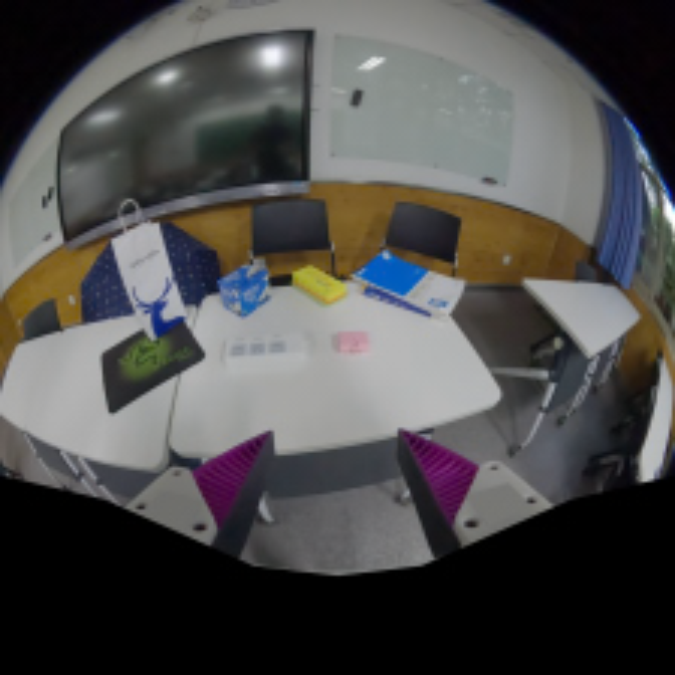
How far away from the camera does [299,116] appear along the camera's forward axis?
1040mm

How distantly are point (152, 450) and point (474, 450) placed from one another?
141.0 centimetres

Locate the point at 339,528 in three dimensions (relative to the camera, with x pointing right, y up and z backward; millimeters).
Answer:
(5, -835, -916)

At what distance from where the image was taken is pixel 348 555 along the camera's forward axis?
2.674 feet

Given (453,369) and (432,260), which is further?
(432,260)

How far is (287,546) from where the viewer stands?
32.75 inches

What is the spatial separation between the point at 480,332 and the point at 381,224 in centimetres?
115.9

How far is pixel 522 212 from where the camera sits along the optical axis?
1.798m

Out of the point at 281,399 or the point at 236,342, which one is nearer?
the point at 281,399

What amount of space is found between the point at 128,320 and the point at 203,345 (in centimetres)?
35.2

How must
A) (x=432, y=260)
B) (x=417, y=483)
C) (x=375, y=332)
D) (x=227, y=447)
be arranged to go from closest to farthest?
(x=417, y=483) < (x=227, y=447) < (x=375, y=332) < (x=432, y=260)

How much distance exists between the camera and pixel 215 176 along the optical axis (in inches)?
46.10

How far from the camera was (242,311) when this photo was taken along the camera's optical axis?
2.147ft

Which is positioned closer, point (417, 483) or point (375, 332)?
point (417, 483)

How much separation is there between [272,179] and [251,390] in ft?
4.225

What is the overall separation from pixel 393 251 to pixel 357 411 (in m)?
1.657

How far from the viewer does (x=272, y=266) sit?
1791 mm

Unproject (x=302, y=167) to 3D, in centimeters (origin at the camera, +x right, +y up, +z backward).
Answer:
(-19.9, 96.3, -126.9)

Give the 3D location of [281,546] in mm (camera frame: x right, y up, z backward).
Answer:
(-240, -900, -829)

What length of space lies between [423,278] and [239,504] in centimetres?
83.7

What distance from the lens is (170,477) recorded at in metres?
0.085

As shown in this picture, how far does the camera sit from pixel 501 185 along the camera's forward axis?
1.606 metres

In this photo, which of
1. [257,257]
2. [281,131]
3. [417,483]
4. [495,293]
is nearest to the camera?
[417,483]
